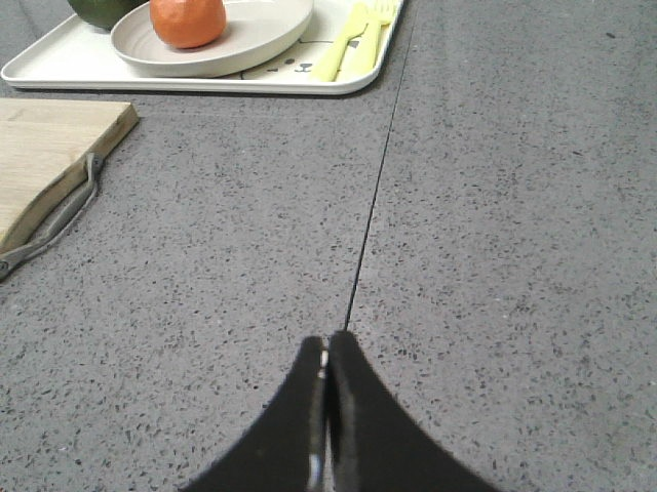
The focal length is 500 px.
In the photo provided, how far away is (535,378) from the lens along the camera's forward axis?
225 millimetres

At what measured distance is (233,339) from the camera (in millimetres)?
258

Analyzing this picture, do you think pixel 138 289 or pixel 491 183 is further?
pixel 491 183

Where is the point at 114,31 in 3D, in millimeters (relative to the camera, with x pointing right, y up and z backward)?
(-208, 200, -503)

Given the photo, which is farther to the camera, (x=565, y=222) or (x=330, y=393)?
(x=565, y=222)

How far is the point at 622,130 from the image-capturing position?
13.47 inches

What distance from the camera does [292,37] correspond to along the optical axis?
46.7cm

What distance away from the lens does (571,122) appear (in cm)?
35.6

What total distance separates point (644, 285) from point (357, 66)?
0.280 m

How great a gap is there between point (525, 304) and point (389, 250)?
0.251 ft

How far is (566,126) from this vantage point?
35.3 centimetres

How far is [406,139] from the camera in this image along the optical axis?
364mm

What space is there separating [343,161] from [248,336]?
0.150 meters

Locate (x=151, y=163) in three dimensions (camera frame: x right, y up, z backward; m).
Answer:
(-0.130, 0.053, -0.381)

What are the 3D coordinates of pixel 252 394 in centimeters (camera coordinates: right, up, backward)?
(-3.4, -7.4, -23.5)

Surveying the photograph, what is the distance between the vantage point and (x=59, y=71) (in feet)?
1.679

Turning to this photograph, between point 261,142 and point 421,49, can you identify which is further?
point 421,49

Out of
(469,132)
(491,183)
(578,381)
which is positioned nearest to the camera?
(578,381)

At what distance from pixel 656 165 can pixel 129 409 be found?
0.329 metres

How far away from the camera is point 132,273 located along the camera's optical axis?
0.301 metres

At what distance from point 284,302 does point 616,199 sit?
0.661 feet

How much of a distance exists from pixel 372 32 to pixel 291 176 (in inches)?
8.22

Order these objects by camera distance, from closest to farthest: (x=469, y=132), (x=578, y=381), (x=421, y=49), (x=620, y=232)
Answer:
(x=578, y=381) → (x=620, y=232) → (x=469, y=132) → (x=421, y=49)
